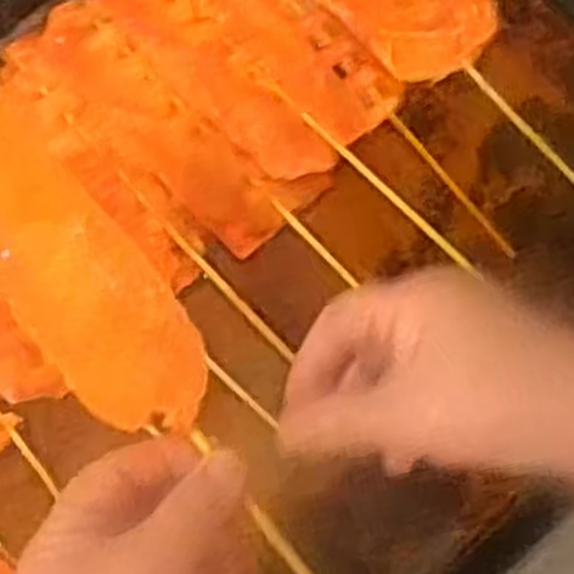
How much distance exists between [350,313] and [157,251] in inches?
7.16

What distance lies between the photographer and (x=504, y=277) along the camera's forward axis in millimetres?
534

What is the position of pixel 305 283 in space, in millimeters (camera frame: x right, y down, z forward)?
(10, -2, 523)

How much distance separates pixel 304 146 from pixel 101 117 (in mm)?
114

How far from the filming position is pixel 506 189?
1.791 ft

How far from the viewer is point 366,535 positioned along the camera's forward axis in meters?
0.496

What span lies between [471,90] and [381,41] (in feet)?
0.189

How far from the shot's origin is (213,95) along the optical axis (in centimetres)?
54.6

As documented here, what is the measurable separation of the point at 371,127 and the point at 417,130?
0.026 m

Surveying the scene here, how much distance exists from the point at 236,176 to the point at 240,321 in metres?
0.082

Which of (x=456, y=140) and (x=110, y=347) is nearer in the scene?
(x=110, y=347)

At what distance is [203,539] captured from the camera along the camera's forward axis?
1.122ft

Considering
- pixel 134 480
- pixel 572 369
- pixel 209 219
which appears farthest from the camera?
pixel 209 219

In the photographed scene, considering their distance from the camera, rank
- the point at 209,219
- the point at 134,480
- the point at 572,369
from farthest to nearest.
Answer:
the point at 209,219
the point at 134,480
the point at 572,369

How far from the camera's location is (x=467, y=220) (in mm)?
542

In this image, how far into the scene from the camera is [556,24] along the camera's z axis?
56.7 centimetres

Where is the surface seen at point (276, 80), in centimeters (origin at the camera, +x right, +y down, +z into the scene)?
(-0.6, -11.5, 54.8)

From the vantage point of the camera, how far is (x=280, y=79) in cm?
54.8

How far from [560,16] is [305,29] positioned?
0.147 m

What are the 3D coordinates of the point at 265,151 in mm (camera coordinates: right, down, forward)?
(-12, -74, 536)

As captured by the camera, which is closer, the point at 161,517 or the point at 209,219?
the point at 161,517

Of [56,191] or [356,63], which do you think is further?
[356,63]

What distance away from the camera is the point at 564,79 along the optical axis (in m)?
0.559
